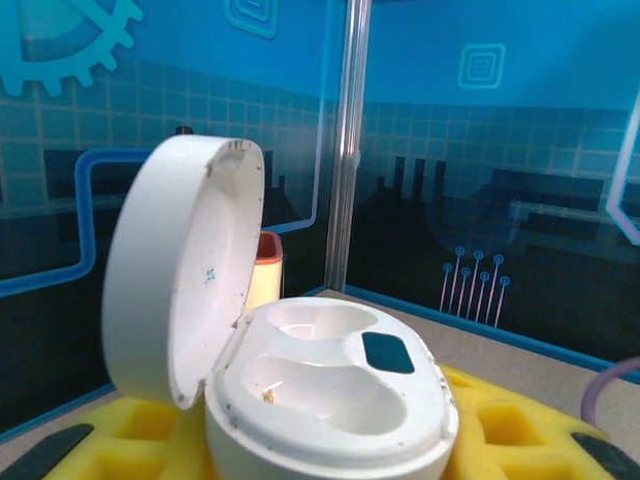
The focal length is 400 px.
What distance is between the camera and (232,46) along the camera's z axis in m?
0.60

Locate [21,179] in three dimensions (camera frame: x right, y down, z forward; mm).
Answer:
(-309, -63, 414)

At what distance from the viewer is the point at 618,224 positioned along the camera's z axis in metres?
0.64

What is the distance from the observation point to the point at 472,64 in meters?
0.73

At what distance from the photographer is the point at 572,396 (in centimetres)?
55.4

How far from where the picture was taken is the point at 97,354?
51.9 centimetres

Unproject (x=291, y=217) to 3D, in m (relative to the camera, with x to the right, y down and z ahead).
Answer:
(-0.056, -0.045, 0.805)

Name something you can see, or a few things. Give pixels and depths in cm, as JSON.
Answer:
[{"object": "charging case", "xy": [334, 396], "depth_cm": 6.1}]

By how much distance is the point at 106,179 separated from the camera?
487mm

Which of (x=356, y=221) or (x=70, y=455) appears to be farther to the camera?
(x=356, y=221)

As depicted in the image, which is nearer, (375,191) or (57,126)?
(57,126)

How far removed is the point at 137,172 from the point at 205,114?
0.453 feet

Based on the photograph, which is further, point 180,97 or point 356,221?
point 356,221

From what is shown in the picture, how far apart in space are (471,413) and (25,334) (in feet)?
1.72

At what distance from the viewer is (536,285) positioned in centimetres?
72.7

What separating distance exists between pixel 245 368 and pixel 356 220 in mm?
862

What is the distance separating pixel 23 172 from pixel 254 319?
0.45m

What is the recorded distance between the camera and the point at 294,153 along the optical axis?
0.77 m
